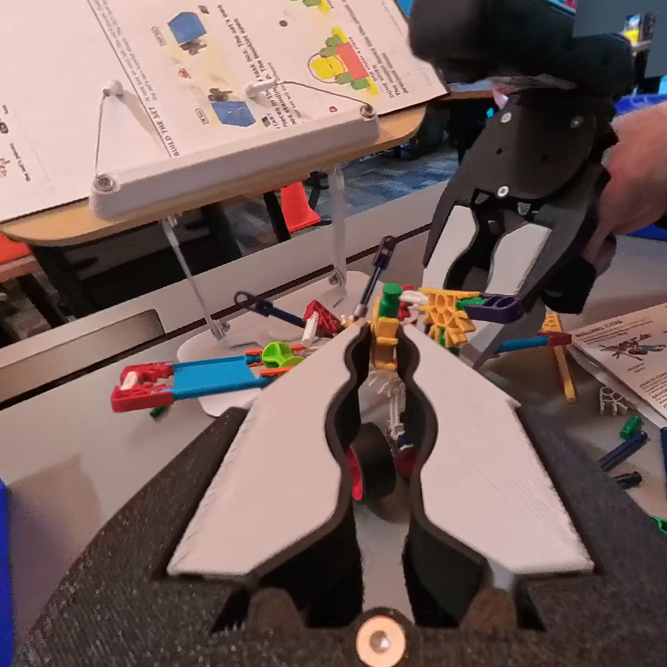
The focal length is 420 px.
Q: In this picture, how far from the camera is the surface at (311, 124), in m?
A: 0.328 m
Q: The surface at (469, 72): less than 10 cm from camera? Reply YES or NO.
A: NO
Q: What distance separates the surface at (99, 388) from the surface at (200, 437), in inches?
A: 16.4 in
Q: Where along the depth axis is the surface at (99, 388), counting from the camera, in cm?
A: 45.4 cm
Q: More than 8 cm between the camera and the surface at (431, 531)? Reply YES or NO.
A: NO
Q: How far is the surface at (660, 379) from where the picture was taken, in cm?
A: 24.1 cm
